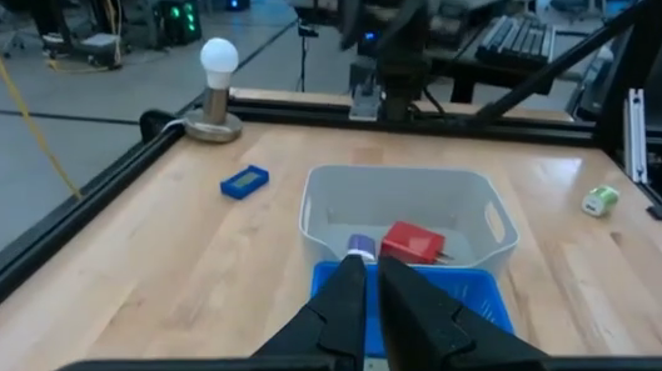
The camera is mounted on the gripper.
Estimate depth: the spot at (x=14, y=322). 35.8 cm
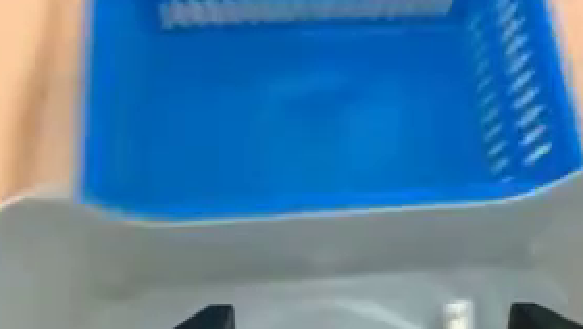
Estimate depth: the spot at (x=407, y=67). 26.8 cm
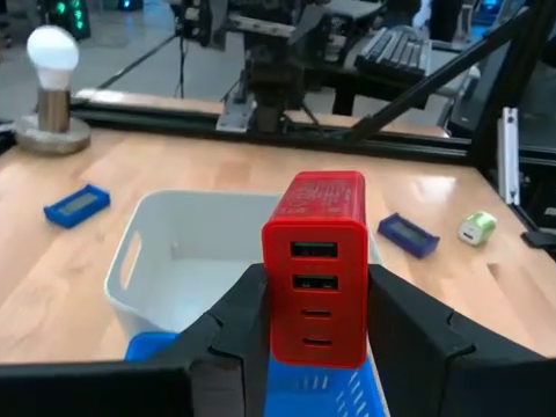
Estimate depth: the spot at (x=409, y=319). 7.2 cm
